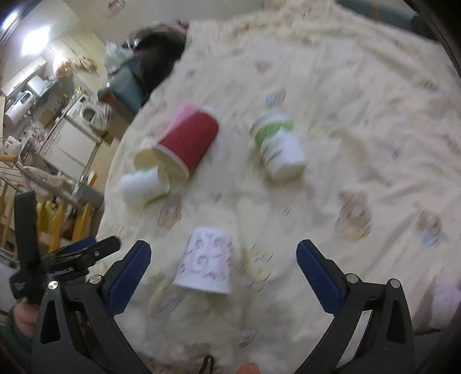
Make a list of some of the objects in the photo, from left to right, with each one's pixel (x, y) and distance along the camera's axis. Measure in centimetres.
- clear plastic bag: [100, 121]; 73.5 cm
- white paper cup: [138, 188]; 29.6 cm
- white paper cup: [144, 159]; 33.3 cm
- red paper cup: [181, 150]; 28.5 cm
- white paper cup: [204, 265]; 17.3 cm
- white paper cup: [283, 157]; 21.8 cm

